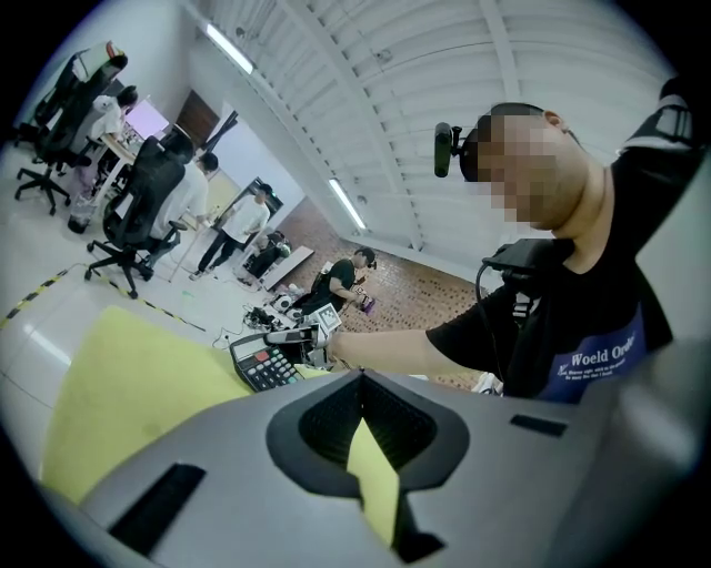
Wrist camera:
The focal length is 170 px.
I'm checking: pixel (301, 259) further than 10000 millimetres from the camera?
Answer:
No
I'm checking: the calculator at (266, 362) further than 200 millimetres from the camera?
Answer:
Yes
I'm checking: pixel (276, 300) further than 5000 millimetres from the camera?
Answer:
No
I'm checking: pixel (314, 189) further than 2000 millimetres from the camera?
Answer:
Yes
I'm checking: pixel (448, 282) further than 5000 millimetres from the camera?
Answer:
No
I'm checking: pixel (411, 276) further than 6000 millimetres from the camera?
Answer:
No
